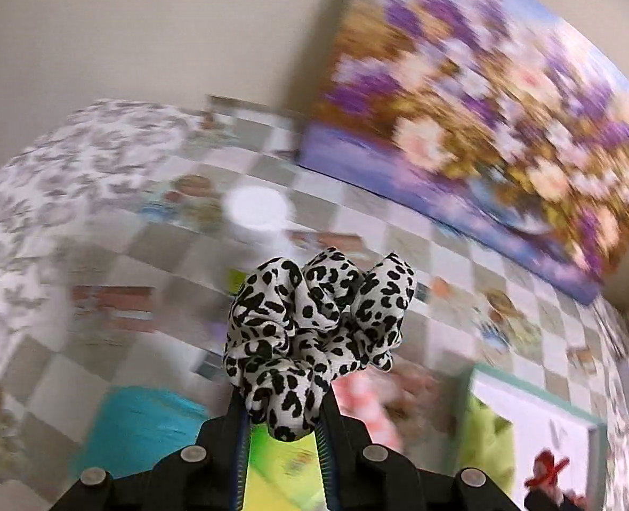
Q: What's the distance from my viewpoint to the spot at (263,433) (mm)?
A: 182 millimeters
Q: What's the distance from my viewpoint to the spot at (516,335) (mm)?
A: 366 millimeters
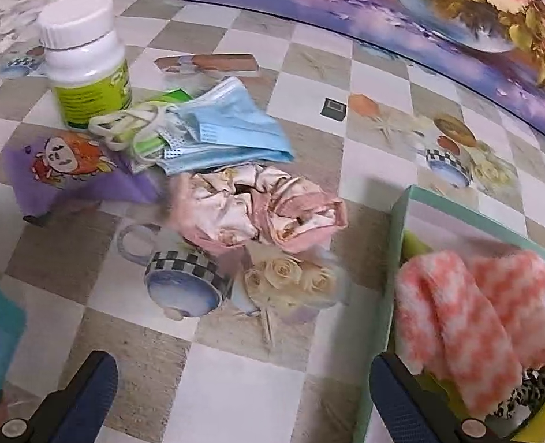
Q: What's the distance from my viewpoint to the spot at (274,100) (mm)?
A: 290 millimeters
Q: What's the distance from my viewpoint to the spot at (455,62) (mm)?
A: 361 millimeters
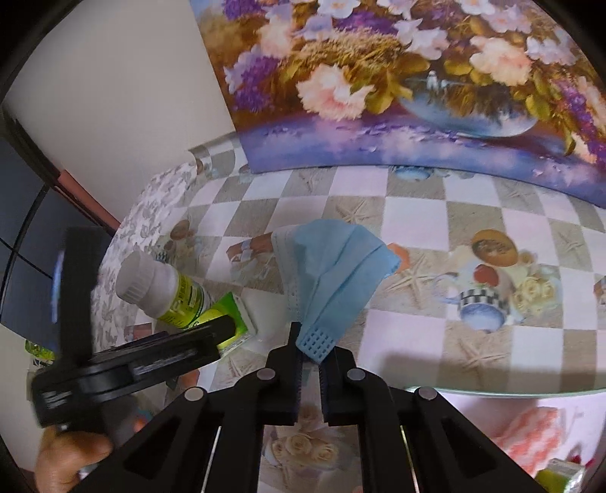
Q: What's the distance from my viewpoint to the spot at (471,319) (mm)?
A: 152 millimeters
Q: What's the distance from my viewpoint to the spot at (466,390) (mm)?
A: 129 millimeters
